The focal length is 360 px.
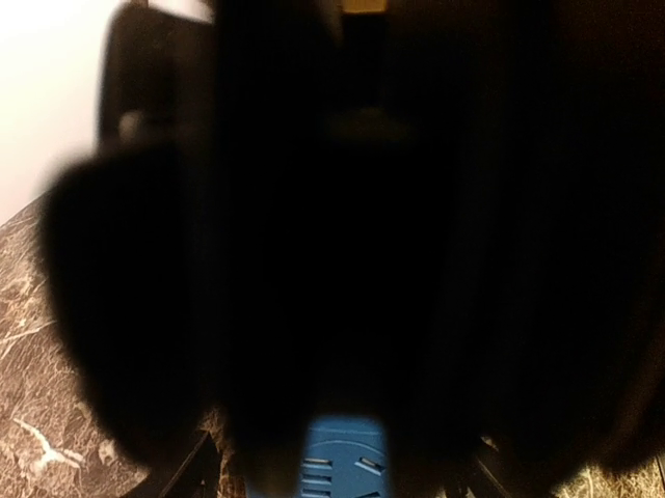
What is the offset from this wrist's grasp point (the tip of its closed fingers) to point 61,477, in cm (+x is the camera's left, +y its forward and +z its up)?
(15.0, 4.1, -7.4)

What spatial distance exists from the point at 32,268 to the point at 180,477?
1.144 ft

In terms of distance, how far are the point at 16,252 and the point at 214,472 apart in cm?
39.8

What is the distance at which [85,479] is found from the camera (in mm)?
136

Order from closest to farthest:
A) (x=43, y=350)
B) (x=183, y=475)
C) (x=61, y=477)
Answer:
(x=183, y=475) < (x=61, y=477) < (x=43, y=350)

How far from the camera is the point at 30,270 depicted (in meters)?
0.279

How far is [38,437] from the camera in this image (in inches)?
5.91

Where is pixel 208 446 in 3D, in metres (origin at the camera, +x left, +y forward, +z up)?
(0.030, 0.080, -0.051)

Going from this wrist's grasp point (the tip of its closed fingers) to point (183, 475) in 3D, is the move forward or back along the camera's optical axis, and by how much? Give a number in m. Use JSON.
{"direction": "back", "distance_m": 0.029}

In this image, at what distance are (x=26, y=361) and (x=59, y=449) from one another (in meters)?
0.089

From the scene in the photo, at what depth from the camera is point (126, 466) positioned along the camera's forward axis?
148 millimetres

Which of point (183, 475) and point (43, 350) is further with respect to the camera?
point (43, 350)

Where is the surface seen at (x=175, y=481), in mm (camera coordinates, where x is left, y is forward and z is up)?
(31, 60, -49)

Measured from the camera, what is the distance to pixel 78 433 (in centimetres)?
15.8

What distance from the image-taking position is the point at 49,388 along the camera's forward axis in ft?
0.590

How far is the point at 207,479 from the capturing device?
0.249 ft

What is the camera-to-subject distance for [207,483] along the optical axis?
0.248ft

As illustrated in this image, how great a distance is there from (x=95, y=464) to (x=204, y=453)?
0.137 meters

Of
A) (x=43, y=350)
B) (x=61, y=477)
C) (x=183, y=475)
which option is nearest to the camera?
(x=183, y=475)

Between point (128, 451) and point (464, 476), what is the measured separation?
174 mm

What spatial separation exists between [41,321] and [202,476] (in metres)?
0.256

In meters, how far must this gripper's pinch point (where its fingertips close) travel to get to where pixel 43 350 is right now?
0.244

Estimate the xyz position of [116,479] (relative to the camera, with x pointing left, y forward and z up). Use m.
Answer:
(0.110, 0.140, -0.122)

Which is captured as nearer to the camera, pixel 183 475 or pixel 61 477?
pixel 183 475

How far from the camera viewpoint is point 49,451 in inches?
5.69
